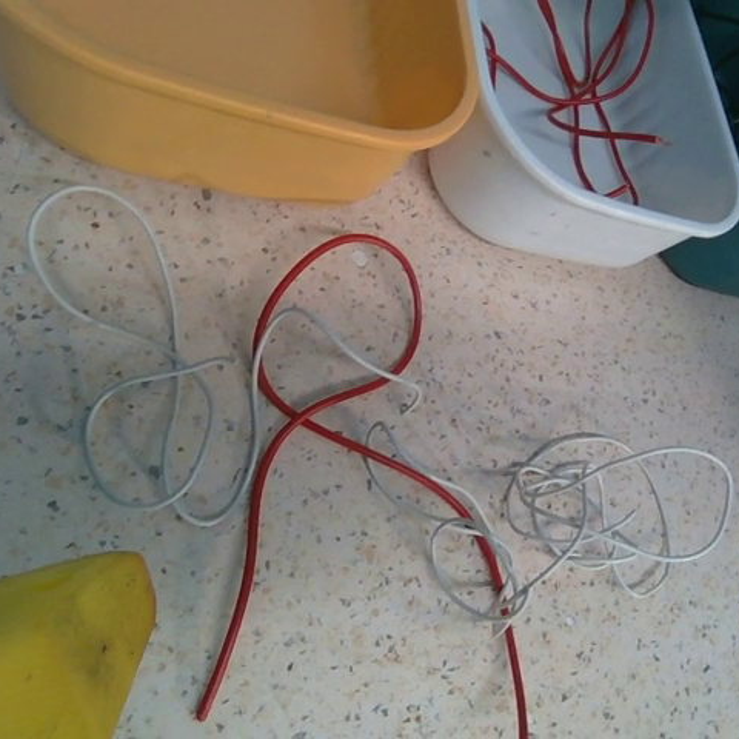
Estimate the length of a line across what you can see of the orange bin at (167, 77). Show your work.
Actual span: about 14.8 cm
Opposite edges: (14, 100), (473, 100)
Span in the image = 473 - 14 = 459 px
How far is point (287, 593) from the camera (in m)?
0.193
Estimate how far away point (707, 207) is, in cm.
30.5
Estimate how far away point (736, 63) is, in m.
0.469
